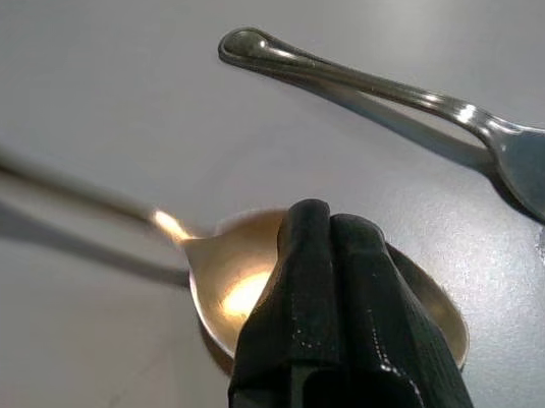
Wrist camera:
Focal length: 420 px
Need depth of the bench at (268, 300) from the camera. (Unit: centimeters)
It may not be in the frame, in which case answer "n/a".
n/a
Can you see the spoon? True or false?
True
